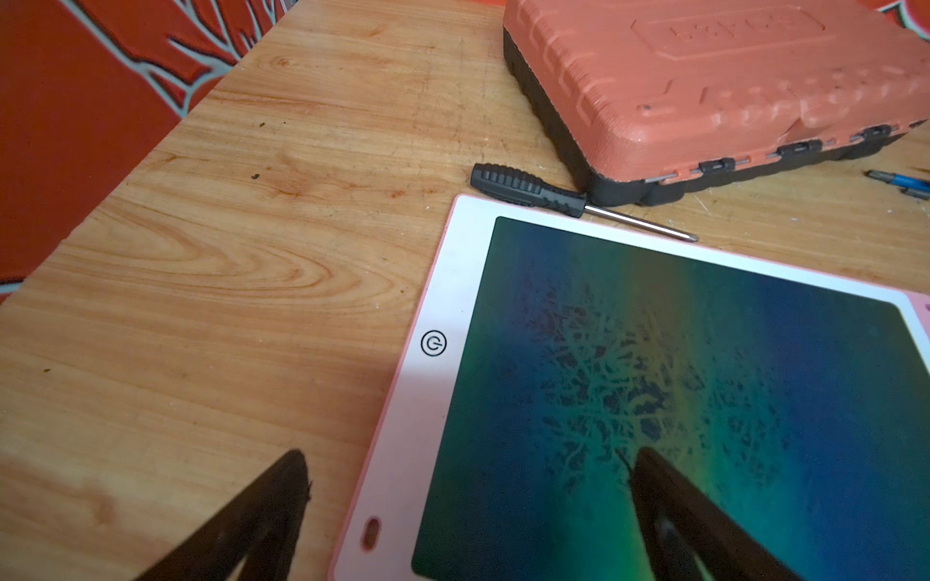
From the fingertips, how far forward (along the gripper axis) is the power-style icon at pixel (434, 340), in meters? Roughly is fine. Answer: approx. 0.07 meters
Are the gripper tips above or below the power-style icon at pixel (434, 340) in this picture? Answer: below
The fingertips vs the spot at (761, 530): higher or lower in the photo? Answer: higher
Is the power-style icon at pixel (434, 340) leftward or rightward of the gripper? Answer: left
